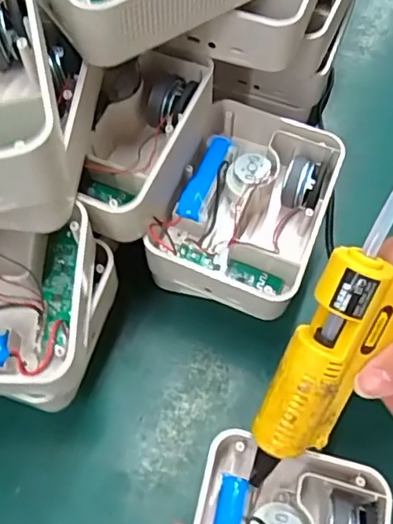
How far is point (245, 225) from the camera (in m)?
0.350
